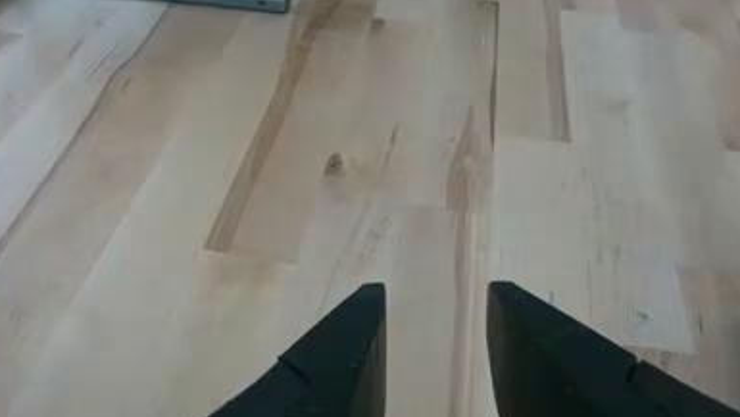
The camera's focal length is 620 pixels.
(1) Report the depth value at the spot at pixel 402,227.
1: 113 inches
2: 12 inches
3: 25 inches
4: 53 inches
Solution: 2
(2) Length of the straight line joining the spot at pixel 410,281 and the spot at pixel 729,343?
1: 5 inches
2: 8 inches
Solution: 1
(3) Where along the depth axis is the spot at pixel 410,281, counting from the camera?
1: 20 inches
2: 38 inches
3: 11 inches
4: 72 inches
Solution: 3
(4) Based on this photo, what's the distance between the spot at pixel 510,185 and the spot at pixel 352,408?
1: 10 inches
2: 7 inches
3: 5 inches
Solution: 1
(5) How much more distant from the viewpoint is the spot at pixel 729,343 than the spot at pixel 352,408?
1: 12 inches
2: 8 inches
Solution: 2
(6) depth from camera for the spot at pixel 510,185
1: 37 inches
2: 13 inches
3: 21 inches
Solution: 2
